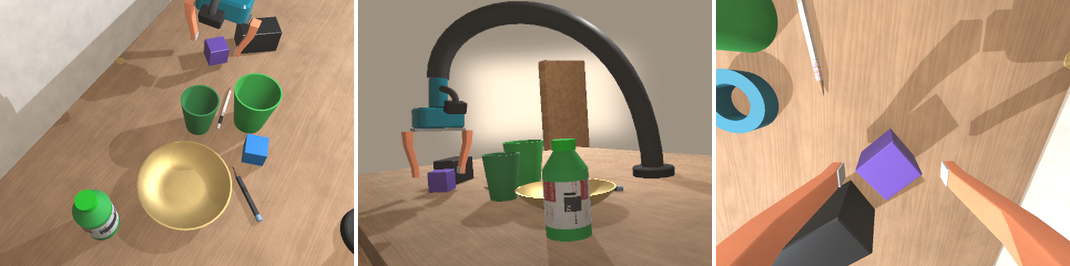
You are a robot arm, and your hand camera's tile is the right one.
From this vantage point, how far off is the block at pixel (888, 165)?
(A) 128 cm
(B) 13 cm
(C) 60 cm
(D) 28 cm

B

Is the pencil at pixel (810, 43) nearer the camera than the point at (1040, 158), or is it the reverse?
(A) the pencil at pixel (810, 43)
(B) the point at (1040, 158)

A

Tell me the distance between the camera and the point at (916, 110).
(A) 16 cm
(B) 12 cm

A

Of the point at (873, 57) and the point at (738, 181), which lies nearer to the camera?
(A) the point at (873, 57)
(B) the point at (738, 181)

A

